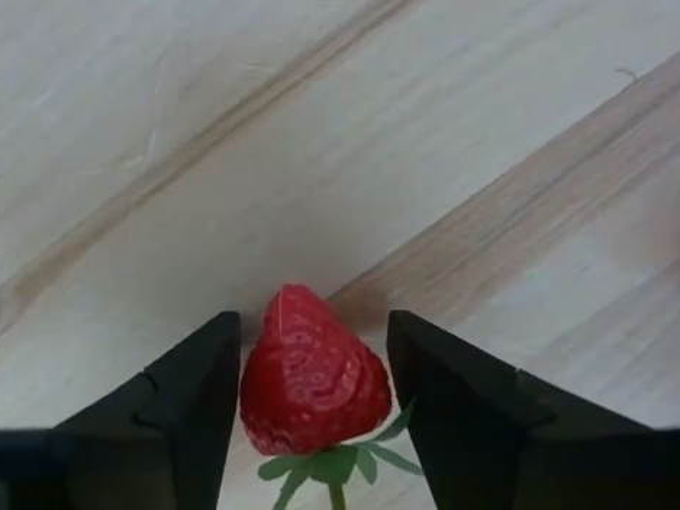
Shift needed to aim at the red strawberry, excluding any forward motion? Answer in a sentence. To center the red strawberry on the tool axis, the gripper moves 0.2cm to the left and 0.0cm down.
